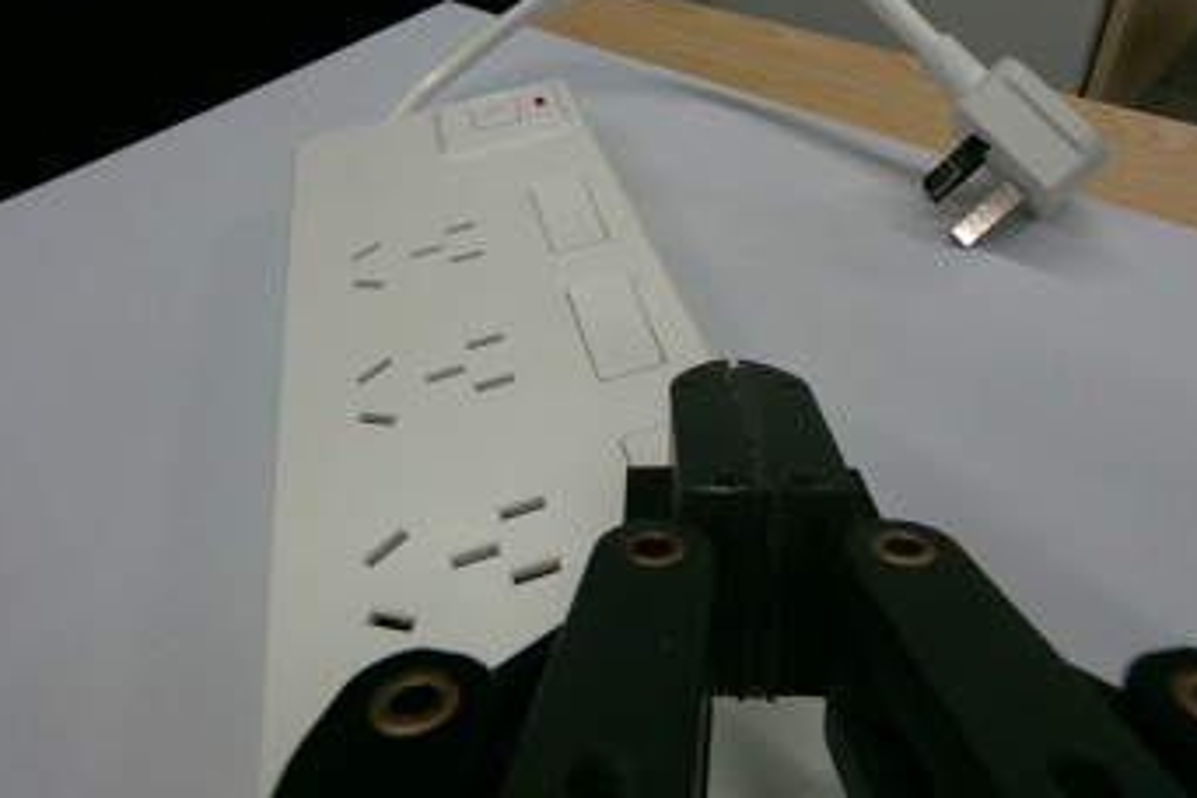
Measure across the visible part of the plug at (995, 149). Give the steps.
Physical span ≈ 3.6 cm
Opposite edges: (956, 106), (1052, 213)
Span in the image = √((1052 − 956)² + (213 − 106)²) = 144 px
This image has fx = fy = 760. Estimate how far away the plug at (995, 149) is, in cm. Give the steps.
Depth = focal length × physical span / span in the image = 760 × 3.6 / 144 = 19.0 cm
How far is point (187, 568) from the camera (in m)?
0.16
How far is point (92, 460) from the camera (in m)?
0.18
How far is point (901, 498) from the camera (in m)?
0.15
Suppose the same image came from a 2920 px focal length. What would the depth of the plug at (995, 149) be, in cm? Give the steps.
Depth = focal length × physical span / span in the image = 2920 × 3.6 / 144 = 73.0 cm
